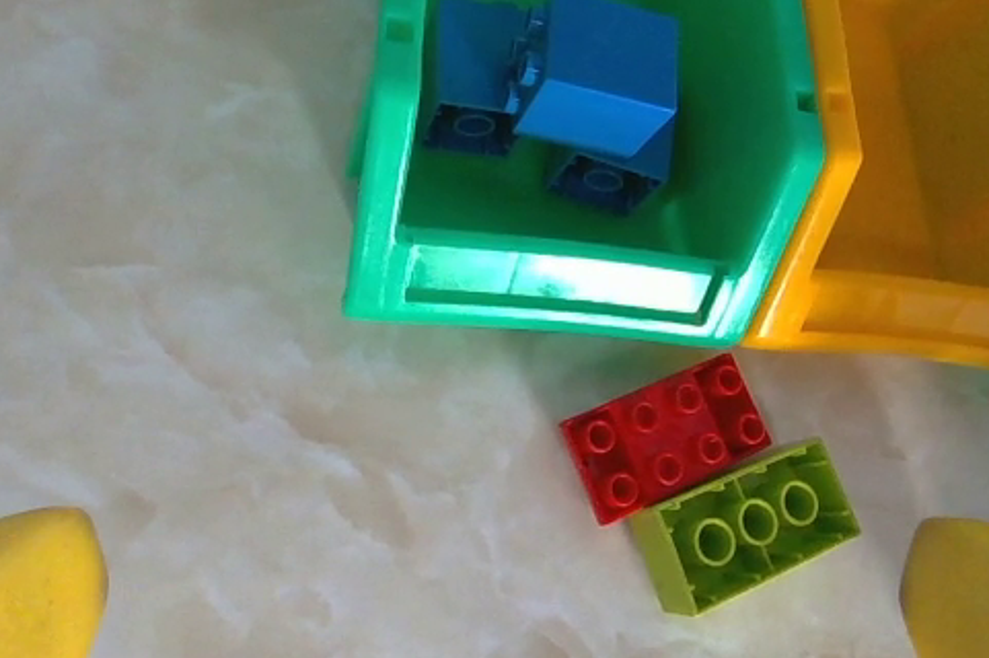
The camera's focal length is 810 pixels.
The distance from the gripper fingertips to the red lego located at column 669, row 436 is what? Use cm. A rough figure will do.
~16 centimetres
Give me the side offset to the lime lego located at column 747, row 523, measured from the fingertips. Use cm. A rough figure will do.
8 centimetres right
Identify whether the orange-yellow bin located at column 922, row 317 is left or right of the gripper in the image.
Right
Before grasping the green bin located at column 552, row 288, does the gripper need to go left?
Nope
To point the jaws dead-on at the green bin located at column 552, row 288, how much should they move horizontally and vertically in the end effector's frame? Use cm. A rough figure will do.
1 centimetre right, 3 centimetres down
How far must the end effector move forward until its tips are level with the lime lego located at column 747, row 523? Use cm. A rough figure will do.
~12 centimetres
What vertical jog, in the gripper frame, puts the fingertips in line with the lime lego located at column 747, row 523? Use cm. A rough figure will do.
11 centimetres down
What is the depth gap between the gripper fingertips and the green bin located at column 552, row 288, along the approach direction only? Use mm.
~131 millimetres
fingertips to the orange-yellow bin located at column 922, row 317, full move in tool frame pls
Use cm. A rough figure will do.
13 centimetres right, 6 centimetres down, 16 centimetres forward
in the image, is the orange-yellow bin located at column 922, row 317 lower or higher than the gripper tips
Higher
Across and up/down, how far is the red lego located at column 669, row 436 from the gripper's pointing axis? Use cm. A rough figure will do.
5 centimetres right, 8 centimetres down
